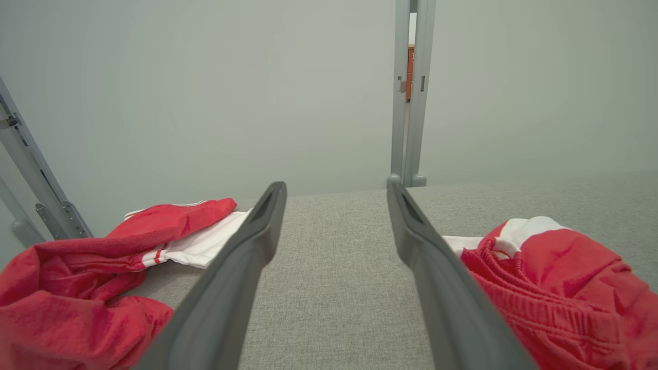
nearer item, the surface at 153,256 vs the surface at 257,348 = The surface at 257,348.
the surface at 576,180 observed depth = 39.1 cm.
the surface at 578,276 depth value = 17.7 cm.
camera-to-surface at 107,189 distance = 71.2 cm.
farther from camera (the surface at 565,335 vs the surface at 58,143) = The surface at 58,143.
